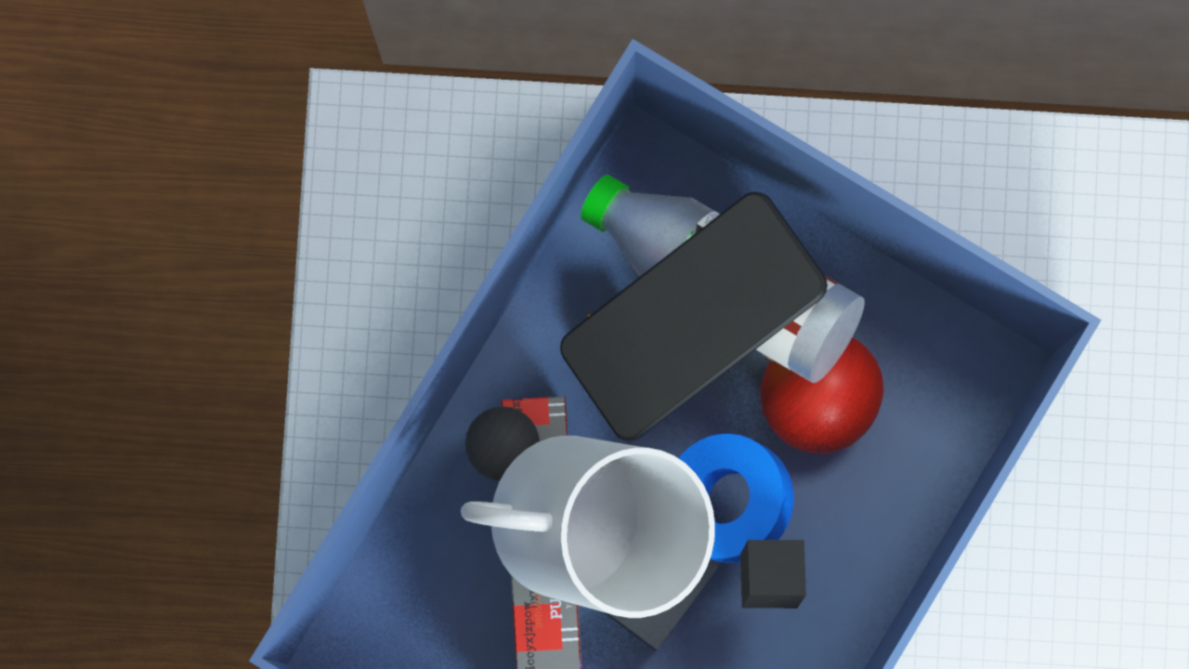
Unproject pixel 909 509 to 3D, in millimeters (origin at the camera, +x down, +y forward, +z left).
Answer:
(103, 2163, -186)

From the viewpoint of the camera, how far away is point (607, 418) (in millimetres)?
2054

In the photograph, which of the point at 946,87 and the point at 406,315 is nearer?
the point at 406,315

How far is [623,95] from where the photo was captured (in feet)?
6.911

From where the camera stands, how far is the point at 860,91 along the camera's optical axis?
295.6 centimetres

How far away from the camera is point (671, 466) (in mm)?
1983

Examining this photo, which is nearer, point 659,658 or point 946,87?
point 659,658

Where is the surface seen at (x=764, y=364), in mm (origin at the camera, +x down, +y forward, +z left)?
(18, 2173, -100)

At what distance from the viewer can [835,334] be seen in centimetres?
203.8

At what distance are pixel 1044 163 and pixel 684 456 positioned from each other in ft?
0.957

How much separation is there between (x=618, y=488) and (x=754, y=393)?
0.152 meters

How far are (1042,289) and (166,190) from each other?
3.659ft

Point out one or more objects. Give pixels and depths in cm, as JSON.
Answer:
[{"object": "phone", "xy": [693, 316], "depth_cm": 203.8}, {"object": "ball", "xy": [499, 439], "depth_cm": 202.8}]

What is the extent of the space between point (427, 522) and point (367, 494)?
14.2 cm

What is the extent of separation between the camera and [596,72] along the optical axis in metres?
2.945

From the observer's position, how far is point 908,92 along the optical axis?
294.7 centimetres

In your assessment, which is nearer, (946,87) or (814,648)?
(814,648)

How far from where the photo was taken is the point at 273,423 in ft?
9.617
